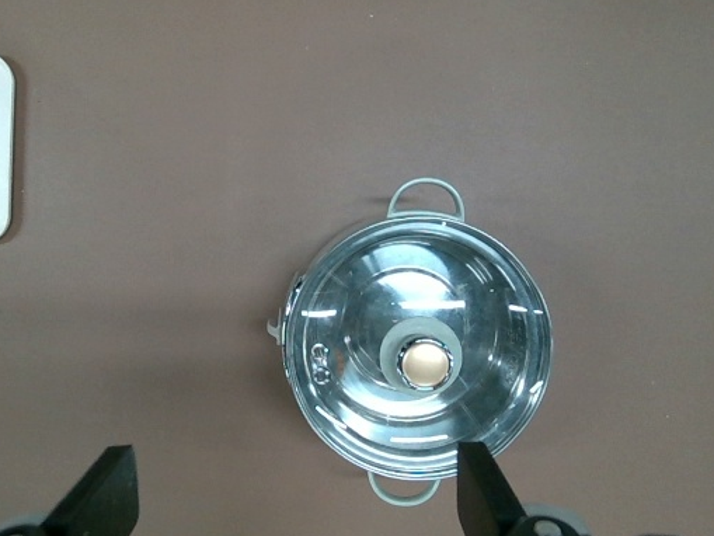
What's the camera depth reading for the spot at pixel (x=349, y=313)? Answer in a sentence.
Answer:
The spot at pixel (x=349, y=313) has a depth from the camera of 0.581m.
For my depth test, please say which of the pot located at (x=407, y=351) and the spot at pixel (x=277, y=470) is the farther object. Answer in a sentence.
Answer:
Of the pot located at (x=407, y=351) and the spot at pixel (x=277, y=470), the one farther from the camera is the spot at pixel (x=277, y=470).
Give an estimate of the distance between the spot at pixel (x=413, y=292) and the spot at pixel (x=243, y=334). Answer in a sentence.
Answer:
From the spot at pixel (x=413, y=292) to the spot at pixel (x=243, y=334) it is 0.202m.
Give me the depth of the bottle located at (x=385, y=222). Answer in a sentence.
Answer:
I can't tell, because I don't see any bottle.
